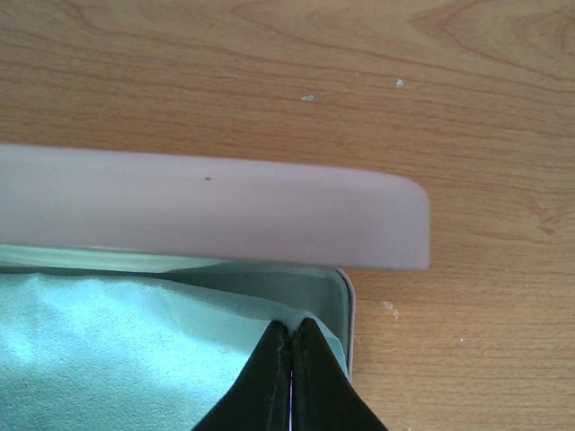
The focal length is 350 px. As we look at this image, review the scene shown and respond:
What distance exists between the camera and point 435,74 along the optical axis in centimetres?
13.4

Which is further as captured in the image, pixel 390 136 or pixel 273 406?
pixel 390 136

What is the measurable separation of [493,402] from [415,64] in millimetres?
133

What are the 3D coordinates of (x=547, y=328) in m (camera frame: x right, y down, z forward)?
(0.100, 0.044, 0.134)

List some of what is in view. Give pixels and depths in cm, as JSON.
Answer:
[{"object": "blue-grey cloth", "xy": [108, 360], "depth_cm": 12.2}]

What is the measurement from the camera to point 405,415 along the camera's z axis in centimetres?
13.2

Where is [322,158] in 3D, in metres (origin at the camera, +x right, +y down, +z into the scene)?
(0.013, -0.021, 0.133)

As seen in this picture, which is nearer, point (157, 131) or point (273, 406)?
point (273, 406)

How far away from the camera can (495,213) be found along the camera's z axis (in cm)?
13.4

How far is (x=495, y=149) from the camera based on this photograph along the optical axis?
0.442 ft

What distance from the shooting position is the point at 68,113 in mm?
131

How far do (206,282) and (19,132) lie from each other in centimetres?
9.1

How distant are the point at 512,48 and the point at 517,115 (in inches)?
1.02

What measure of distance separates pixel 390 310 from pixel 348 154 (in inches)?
2.40

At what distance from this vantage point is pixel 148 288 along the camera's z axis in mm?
122

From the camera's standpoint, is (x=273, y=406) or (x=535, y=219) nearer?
(x=273, y=406)

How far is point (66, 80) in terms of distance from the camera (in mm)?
131

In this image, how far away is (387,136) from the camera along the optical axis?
134 mm
